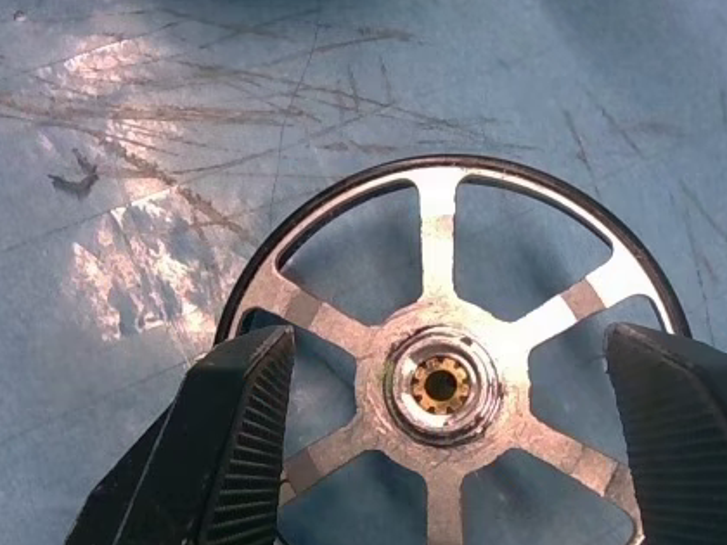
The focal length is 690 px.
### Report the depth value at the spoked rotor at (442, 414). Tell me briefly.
I'd estimate 117 mm.

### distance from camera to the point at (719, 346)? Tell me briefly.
I'd say 155 mm.

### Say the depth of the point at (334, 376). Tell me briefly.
It's about 137 mm away.

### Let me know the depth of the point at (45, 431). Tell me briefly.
Maybe 127 mm.

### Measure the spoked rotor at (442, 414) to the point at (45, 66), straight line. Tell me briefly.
Straight line: 110 mm.

